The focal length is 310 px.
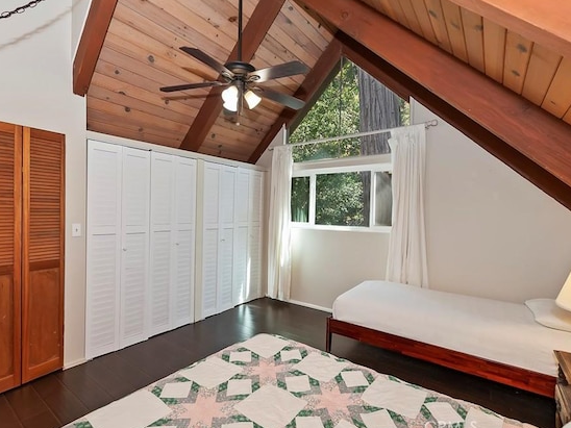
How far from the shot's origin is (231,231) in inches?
169

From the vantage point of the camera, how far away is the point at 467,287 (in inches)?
134

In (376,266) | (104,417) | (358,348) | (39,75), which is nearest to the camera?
(104,417)

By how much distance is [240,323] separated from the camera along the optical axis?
12.4 feet

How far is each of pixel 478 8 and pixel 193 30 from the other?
2.74 m

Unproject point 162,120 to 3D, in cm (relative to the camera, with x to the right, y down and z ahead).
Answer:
(-143, -108, 349)

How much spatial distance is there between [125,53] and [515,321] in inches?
154

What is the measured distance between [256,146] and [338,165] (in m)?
1.35

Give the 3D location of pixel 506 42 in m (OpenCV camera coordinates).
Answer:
(0.96, -0.75, 1.39)

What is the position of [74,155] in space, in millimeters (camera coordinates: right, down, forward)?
(-1845, -509, 2597)

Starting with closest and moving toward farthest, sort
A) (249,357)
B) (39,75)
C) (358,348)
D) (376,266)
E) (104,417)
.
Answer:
(104,417) < (249,357) < (39,75) < (358,348) < (376,266)

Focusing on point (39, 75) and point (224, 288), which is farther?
point (224, 288)

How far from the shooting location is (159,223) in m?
3.35

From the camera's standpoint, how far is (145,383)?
2.41 metres

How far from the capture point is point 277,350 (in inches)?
72.5

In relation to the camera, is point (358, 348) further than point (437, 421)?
Yes

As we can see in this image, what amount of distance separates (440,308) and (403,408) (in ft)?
5.13

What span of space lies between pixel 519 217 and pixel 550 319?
3.92 feet

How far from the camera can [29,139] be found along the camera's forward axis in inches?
89.7

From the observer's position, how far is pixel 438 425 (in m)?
1.24

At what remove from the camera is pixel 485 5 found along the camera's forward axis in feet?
2.57

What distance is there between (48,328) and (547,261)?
14.8 feet

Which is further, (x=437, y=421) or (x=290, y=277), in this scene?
(x=290, y=277)
